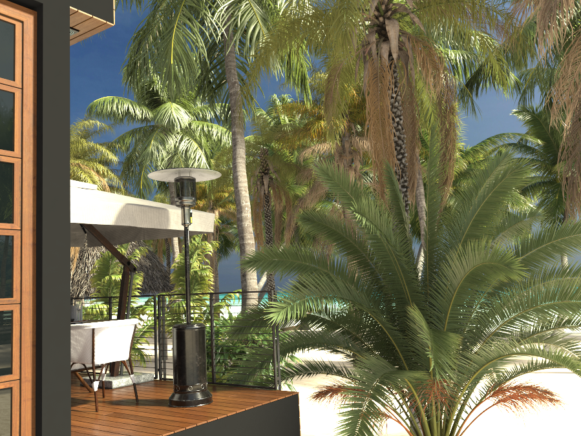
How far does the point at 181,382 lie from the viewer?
5143 mm

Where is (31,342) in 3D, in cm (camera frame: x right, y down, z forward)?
(-158, 76, 348)

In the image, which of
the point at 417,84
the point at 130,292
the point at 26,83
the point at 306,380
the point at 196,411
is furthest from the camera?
the point at 306,380

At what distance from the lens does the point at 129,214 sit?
18.0 ft

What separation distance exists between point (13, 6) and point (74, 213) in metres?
1.89

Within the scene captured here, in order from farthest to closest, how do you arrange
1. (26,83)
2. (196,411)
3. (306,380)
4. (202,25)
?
(306,380) > (202,25) > (196,411) > (26,83)

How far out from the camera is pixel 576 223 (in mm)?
6645

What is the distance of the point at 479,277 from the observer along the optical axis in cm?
597

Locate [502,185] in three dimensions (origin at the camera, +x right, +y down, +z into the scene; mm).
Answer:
(2321, -361, 6299)

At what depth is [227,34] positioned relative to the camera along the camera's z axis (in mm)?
15014

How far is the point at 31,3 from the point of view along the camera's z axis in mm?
3707

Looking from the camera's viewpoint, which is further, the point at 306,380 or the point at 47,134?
the point at 306,380

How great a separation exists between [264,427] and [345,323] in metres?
2.71

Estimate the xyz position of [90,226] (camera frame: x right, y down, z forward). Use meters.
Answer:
(-2.27, 0.10, 6.48)

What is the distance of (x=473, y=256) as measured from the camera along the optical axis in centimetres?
580

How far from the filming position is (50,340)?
3513 mm

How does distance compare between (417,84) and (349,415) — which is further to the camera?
(417,84)

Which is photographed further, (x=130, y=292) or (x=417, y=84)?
(x=417, y=84)

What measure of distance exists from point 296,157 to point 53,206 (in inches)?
1137

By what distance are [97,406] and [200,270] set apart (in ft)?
25.6

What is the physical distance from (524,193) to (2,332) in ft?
95.1

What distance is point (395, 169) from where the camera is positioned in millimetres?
9741

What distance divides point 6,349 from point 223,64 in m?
14.4
